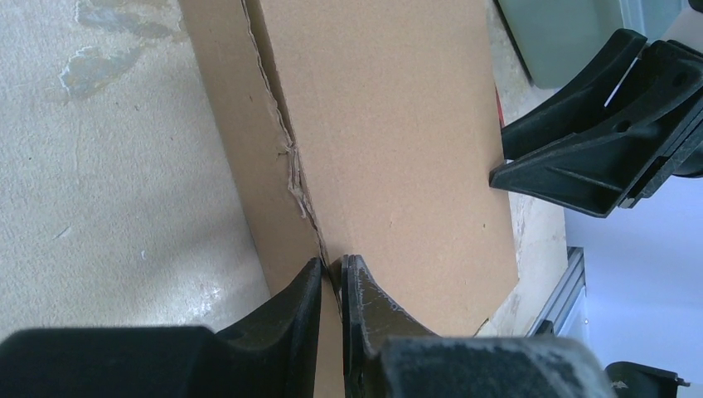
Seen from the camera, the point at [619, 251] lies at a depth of 59.2 centimeters.
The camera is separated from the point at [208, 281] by 17.2 centimeters.
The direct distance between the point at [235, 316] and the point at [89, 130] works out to 10.5 centimeters.
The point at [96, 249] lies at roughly 14.0 centimeters from the camera.
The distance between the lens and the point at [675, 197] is 51.7 centimeters.
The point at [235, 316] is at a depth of 18.1 centimeters.
